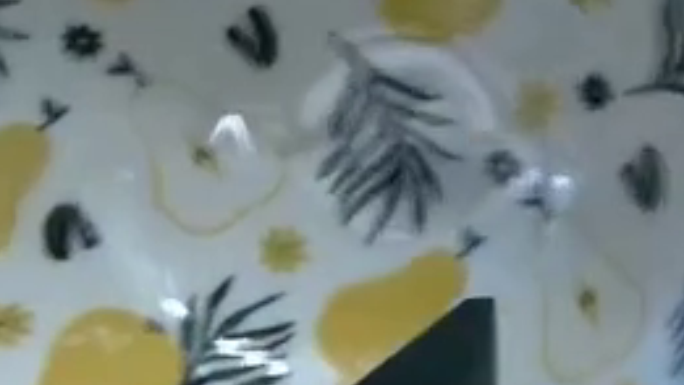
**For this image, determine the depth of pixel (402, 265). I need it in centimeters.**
11.8 centimeters

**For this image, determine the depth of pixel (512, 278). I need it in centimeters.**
10.9 centimeters

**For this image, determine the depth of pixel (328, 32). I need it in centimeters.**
11.7 centimeters

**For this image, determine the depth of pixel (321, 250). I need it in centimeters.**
12.1 centimeters

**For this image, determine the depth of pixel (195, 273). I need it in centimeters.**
12.2 centimeters

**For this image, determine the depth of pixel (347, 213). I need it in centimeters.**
12.0 centimeters

